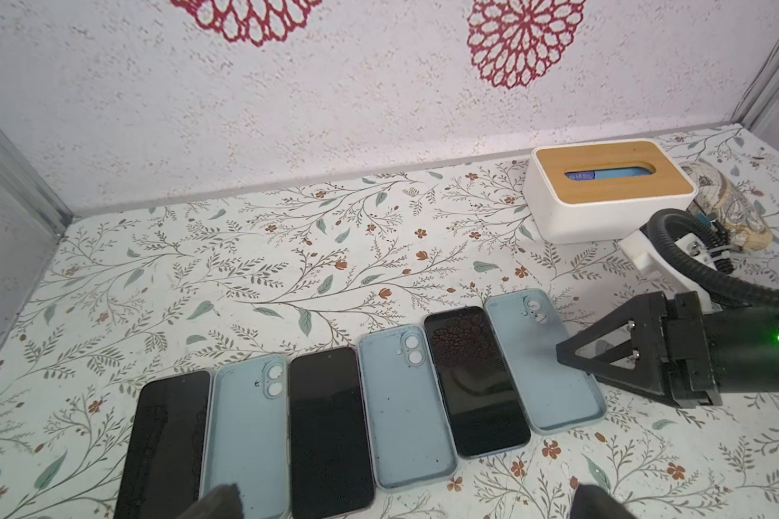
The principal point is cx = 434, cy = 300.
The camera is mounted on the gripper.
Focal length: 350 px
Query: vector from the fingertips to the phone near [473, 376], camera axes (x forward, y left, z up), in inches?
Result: (10.2, -2.4, -0.8)
